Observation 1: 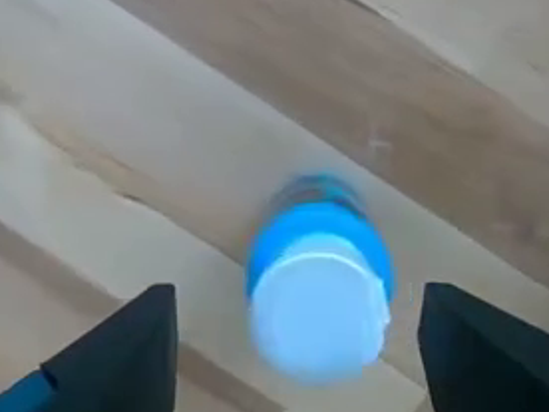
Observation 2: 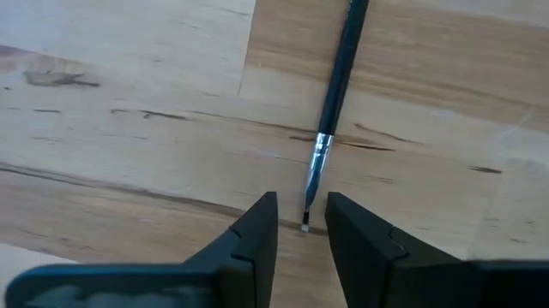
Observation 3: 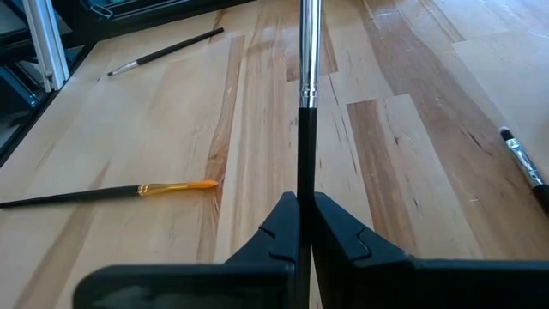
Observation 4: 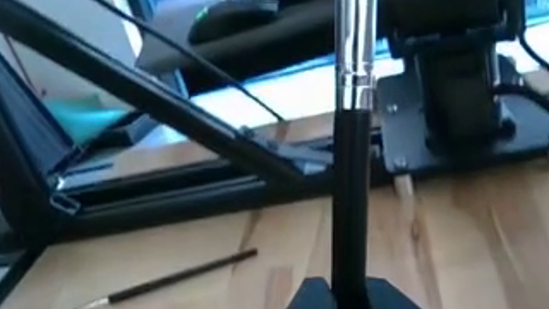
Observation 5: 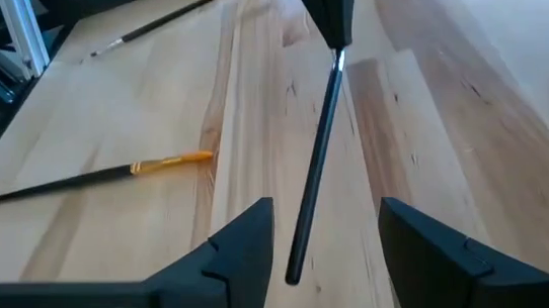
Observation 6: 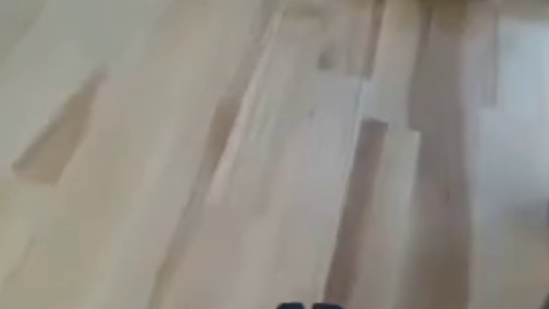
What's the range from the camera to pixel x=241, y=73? 50.4 centimeters
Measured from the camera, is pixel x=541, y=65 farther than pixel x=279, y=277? yes
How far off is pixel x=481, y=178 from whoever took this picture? 46.8 centimeters
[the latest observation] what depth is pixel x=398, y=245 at 42.1 centimeters
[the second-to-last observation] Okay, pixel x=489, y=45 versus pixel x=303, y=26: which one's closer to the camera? pixel x=489, y=45
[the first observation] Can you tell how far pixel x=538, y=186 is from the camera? 21.6 centimeters
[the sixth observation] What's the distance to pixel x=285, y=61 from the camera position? 52.0 centimeters
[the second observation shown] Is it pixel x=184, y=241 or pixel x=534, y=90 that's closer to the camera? pixel x=534, y=90
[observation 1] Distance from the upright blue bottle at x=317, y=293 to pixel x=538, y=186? 12.4 centimeters
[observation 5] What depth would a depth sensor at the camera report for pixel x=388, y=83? 19.6 centimeters
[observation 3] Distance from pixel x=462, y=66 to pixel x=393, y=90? 5.2 centimeters
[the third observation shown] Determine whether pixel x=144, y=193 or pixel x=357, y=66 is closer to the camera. pixel x=144, y=193
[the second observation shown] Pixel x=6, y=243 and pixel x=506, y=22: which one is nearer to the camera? pixel x=506, y=22
